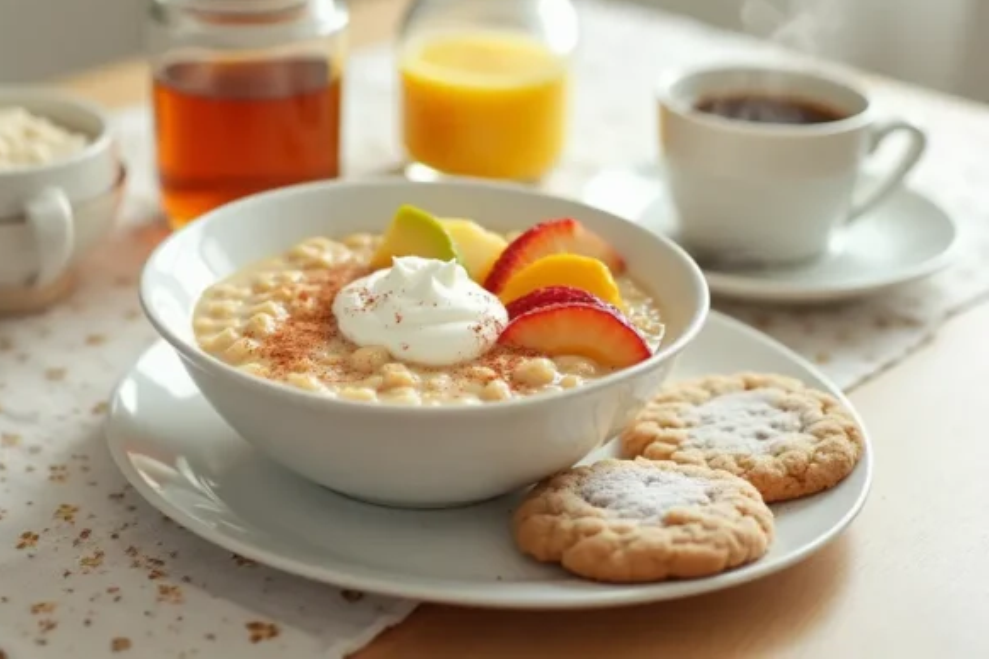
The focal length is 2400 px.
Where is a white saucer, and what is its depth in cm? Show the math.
Location: (413, 539)
Endpoints: (128, 478), (855, 512)
Span in pixels = √((855 - 128)² + (512 - 478)²) = 728 px
Actual span ≈ 21.9 cm
Depth = focal length · actual span / span in pixels = 2400 · 21.9 / 728 = 72.2 cm
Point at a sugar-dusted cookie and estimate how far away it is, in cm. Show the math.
Location: (643, 520)
Endpoints: (514, 520), (768, 523)
Span in pixels = √((768 - 514)² + (523 - 520)²) = 254 px
Actual span ≈ 7.4 cm
Depth = focal length · actual span / span in pixels = 2400 · 7.4 / 254 = 69.9 cm
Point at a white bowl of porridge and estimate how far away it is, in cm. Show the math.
Location: (422, 328)
Endpoints: (146, 313), (687, 338)
Span in pixels = √((687 - 146)² + (338 - 313)²) = 542 px
Actual span ≈ 16.7 cm
Depth = focal length · actual span / span in pixels = 2400 · 16.7 / 542 = 73.9 cm
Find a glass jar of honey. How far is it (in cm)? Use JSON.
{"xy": [243, 73], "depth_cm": 92.4}
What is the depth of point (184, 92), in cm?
92.1
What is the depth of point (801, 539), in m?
0.70
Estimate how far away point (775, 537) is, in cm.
70.6
